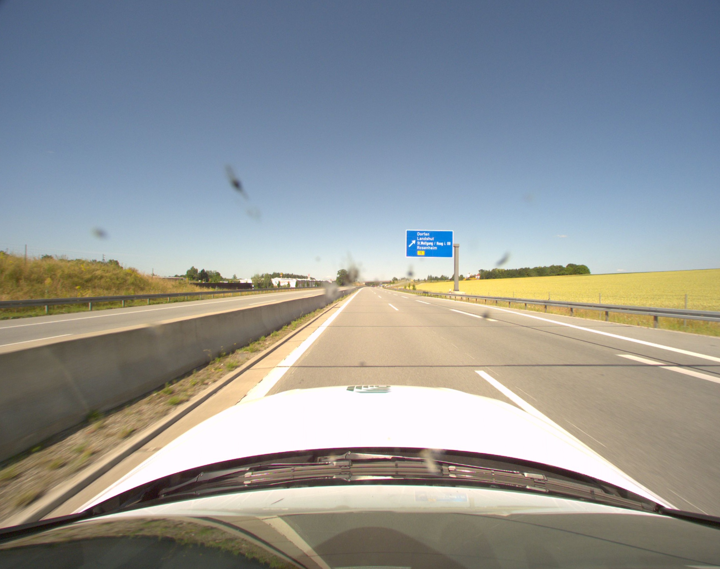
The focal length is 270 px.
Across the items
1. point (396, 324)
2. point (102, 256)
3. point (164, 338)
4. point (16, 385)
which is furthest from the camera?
point (102, 256)

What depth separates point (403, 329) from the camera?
919 cm

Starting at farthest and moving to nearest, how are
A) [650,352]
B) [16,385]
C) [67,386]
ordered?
[650,352] → [67,386] → [16,385]

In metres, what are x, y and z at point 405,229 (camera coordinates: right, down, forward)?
(5.85, -7.73, 39.36)

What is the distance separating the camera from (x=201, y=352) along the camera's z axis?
5058 millimetres

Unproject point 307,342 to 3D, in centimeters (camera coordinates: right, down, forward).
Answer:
(-153, 157, 713)

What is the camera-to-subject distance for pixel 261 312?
8159mm

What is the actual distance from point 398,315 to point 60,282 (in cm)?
2322

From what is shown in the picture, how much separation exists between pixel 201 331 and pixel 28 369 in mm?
2670

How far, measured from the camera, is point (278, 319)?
9.44m

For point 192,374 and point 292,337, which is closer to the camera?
point 192,374

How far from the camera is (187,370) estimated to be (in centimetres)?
452

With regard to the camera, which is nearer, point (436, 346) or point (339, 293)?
point (436, 346)

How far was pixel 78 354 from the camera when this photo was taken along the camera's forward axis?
300 cm

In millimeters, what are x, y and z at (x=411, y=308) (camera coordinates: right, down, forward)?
(3083, 1699, 17987)

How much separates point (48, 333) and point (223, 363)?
731 centimetres

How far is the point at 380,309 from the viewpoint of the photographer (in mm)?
16839

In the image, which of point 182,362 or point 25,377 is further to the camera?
point 182,362

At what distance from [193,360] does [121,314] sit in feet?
40.0

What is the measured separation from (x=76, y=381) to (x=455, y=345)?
662cm

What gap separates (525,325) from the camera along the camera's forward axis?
10192 millimetres

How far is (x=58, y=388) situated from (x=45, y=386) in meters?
0.15

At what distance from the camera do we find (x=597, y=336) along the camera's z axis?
26.1 feet
